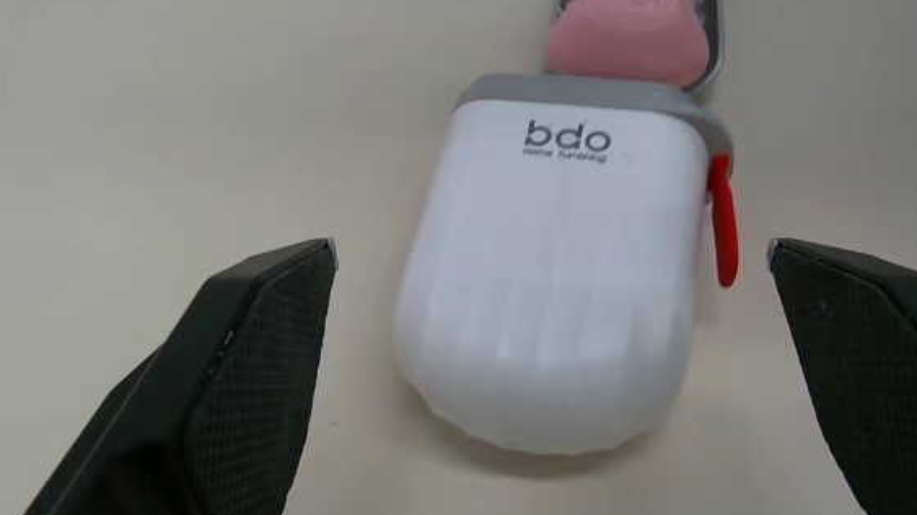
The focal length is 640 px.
- How wide do my fingers need to spread to hold the white case? [centimetres] Tell me briefly.
- It's about 5.9 cm across.
- At what distance from the camera does the white case appear? [centimetres] Tell me briefly.
- Close to 12.4 cm.
